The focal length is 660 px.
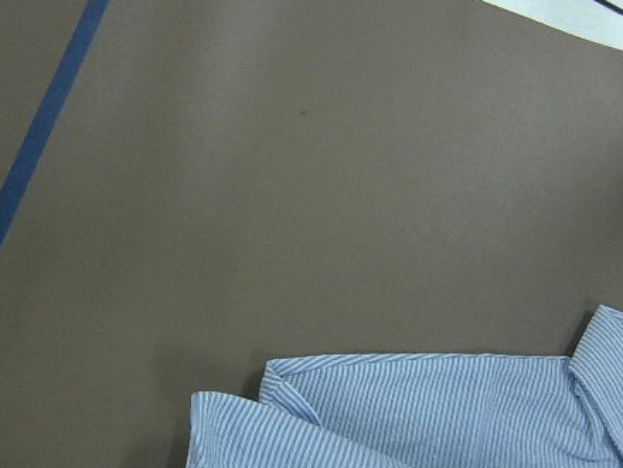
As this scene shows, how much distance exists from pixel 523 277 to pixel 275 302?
136mm

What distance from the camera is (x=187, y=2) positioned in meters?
0.365

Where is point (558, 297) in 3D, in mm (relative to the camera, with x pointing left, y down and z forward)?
(-133, 34, 353)

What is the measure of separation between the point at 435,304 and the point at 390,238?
0.134ft

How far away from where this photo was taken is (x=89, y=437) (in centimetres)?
28.1

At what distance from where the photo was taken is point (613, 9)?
581 millimetres

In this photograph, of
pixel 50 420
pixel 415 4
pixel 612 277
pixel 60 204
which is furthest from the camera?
pixel 415 4

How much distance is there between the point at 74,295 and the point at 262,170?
0.110 meters

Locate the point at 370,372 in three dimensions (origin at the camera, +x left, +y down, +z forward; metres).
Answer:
(-0.028, 0.067, 0.315)

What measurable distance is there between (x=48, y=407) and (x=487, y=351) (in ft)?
0.688

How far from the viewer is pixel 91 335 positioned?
0.968ft

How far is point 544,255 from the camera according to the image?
35.9 cm

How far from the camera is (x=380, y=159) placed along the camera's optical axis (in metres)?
0.358

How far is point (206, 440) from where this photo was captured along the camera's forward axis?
27.5 centimetres

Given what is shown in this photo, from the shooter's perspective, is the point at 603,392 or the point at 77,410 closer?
the point at 77,410

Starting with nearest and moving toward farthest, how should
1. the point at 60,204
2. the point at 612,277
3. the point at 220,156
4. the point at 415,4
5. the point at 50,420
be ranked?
1. the point at 50,420
2. the point at 60,204
3. the point at 220,156
4. the point at 612,277
5. the point at 415,4

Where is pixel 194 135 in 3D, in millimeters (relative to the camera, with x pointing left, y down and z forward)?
(60, -50, 339)

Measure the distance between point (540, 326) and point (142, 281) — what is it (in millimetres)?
205

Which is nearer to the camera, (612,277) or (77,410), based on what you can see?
(77,410)

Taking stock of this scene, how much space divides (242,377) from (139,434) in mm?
51

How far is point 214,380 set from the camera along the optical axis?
11.84 inches

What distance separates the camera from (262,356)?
0.309 m

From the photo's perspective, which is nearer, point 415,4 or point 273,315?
point 273,315
